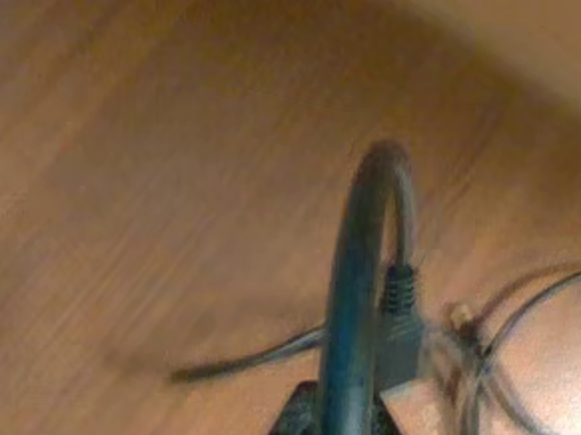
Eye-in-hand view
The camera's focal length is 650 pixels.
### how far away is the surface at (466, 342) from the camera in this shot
455 mm.

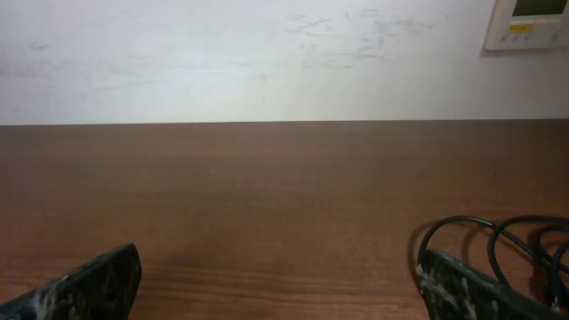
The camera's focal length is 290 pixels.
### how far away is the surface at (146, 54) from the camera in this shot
583 mm.

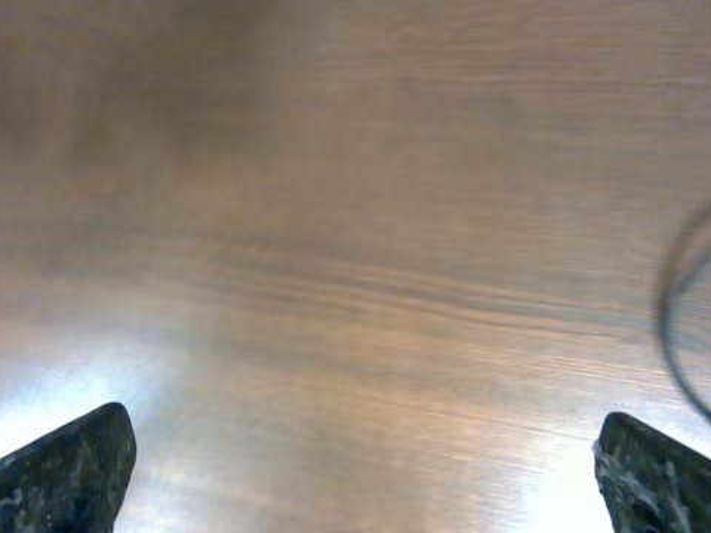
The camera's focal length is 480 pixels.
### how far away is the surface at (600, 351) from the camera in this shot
335 mm.

